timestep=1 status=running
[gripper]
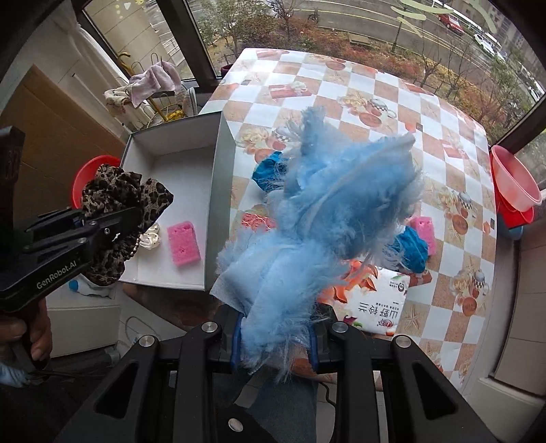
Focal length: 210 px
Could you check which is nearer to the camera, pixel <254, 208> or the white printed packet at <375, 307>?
The white printed packet at <375, 307>.
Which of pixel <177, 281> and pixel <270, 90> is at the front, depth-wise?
Pixel <177, 281>.
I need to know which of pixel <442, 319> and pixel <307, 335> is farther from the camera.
Pixel <442, 319>.
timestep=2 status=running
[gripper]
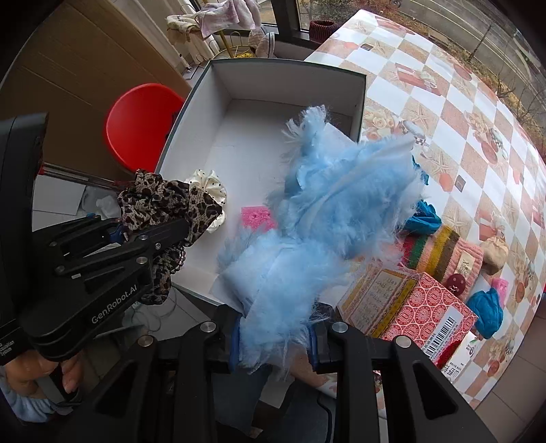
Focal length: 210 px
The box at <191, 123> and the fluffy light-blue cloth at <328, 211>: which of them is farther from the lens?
The box.
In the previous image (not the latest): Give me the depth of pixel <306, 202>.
8.4 cm.
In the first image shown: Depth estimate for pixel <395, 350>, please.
5.9 cm.
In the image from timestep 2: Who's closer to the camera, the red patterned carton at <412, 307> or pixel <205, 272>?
The red patterned carton at <412, 307>.
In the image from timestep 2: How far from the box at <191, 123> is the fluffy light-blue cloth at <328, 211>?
23.8 cm.
